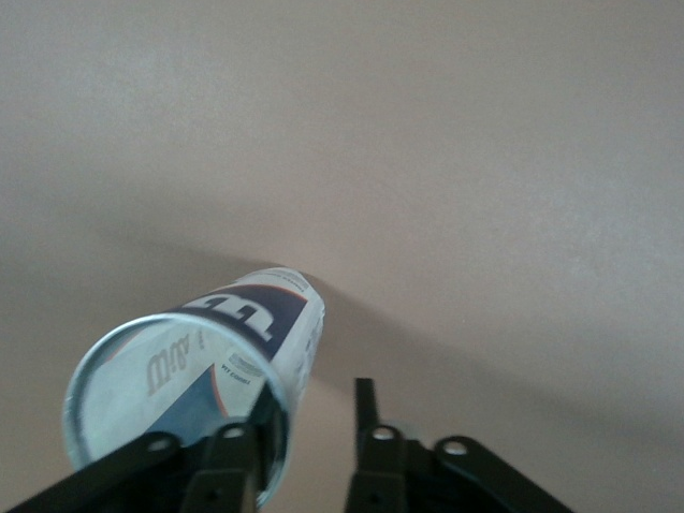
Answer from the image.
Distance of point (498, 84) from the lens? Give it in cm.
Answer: Close to 31.3 cm.
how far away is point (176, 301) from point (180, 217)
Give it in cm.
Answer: My estimate is 7.0 cm.
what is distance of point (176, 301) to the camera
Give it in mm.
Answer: I'd estimate 345 mm.
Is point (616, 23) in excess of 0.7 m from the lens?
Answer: no
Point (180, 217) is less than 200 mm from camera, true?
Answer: no
